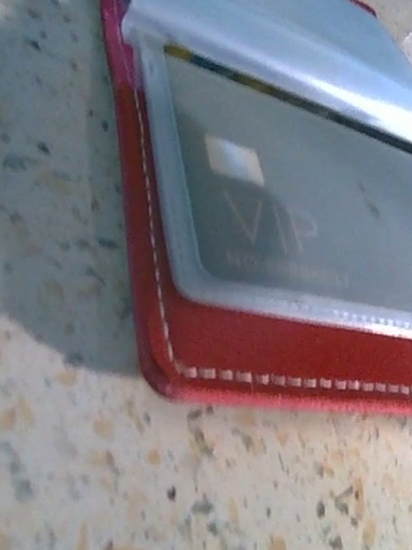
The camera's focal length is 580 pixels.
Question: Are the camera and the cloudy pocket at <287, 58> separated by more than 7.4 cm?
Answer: Yes.

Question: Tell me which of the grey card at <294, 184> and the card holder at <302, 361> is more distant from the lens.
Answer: The grey card.

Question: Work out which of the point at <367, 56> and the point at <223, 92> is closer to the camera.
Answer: The point at <223, 92>.

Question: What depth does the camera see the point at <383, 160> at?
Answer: About 13.0 cm.

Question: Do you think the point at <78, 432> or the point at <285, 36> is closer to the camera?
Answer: The point at <78, 432>.

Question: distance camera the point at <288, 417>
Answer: About 8.5 cm.

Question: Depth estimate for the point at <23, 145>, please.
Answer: About 9.1 cm.

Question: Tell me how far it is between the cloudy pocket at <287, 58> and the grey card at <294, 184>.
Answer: About 4.5 cm.

